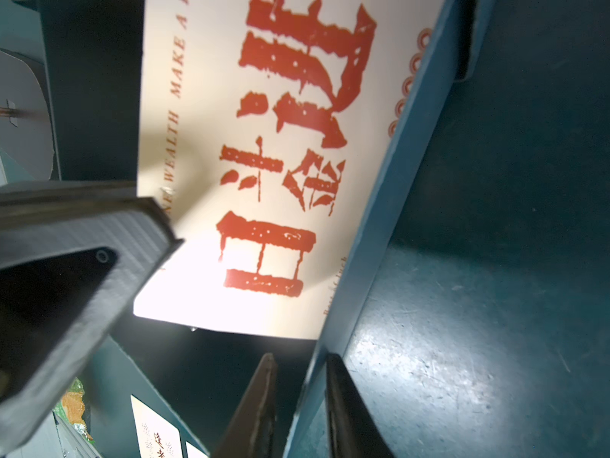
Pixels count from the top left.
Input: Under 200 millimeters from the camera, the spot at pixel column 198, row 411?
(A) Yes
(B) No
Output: A
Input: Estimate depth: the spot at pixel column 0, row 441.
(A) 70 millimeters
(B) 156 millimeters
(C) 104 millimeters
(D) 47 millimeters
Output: A
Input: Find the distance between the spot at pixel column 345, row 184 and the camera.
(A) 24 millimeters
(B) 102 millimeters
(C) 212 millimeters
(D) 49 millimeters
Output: B
